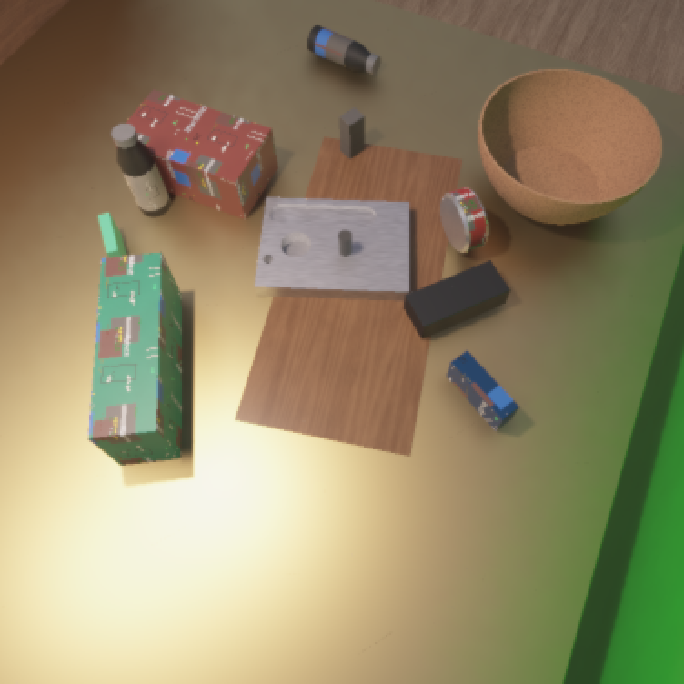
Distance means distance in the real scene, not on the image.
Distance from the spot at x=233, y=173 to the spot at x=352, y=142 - 0.20 metres
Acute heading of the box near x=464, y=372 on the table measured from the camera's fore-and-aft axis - 34 degrees
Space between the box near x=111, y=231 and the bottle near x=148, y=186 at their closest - 0.04 metres
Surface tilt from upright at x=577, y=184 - 90 degrees
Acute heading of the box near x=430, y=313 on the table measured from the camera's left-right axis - 25 degrees
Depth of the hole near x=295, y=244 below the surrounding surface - 0.02 metres
